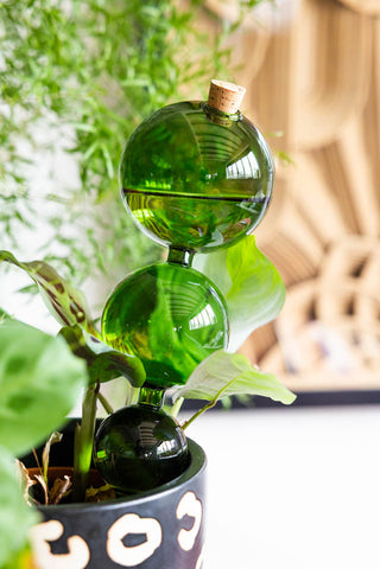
Question: Teleop here, how wide is the glass sphere at pixel (196, 177) so I can set the jaws, in inches? A rough figure will do. Tell me briefly.
Answer: roughly 3 inches

